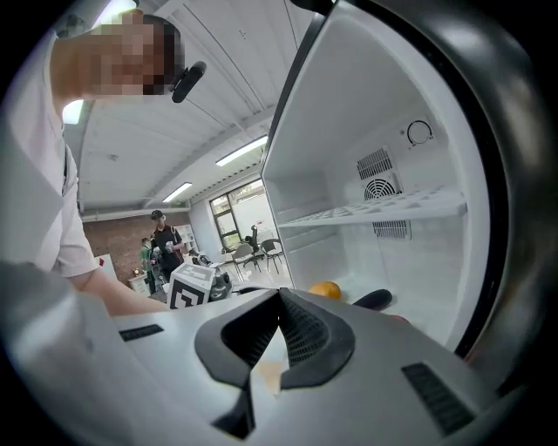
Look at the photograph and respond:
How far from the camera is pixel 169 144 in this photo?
1.615 meters

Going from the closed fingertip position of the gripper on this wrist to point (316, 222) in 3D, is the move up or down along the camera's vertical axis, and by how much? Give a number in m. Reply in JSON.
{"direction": "up", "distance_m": 0.054}

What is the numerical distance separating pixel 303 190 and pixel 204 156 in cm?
258.9

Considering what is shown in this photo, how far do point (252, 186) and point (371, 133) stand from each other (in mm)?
3452

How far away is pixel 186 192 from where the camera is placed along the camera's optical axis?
3370 millimetres

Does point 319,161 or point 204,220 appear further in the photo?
point 204,220

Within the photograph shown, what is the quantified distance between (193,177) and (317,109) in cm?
366.5

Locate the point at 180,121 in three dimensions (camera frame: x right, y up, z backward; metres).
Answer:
(-1.423, 1.456, -1.322)

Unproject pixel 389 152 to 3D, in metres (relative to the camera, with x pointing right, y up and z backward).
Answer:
(0.215, 0.139, -0.197)

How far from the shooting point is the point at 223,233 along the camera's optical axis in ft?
11.826

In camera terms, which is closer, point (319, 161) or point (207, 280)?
point (207, 280)

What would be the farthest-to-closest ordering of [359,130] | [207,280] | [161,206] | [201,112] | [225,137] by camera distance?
[161,206]
[225,137]
[201,112]
[359,130]
[207,280]

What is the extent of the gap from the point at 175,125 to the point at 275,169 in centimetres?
221.3

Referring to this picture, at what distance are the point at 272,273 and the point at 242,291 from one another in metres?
2.668

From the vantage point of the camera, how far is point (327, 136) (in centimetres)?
21.2

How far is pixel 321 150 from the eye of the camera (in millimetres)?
267

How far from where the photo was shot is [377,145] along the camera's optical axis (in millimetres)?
213

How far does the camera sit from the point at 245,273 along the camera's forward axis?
10.122ft

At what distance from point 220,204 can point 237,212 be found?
58.9 cm

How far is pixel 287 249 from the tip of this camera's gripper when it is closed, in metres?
0.273

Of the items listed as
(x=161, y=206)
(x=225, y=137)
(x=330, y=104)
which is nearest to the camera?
(x=330, y=104)

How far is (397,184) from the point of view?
20.4 centimetres

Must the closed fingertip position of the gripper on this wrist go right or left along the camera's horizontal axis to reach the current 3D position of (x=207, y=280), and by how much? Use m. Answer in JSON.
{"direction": "left", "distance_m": 0.101}

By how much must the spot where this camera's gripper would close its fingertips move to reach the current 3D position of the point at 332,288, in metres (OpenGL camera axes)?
(0.142, -0.115, -0.200)

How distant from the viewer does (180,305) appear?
14.2 cm

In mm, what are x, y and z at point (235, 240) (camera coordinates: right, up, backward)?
(-1236, -485, -3563)

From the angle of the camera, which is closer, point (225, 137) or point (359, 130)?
point (359, 130)
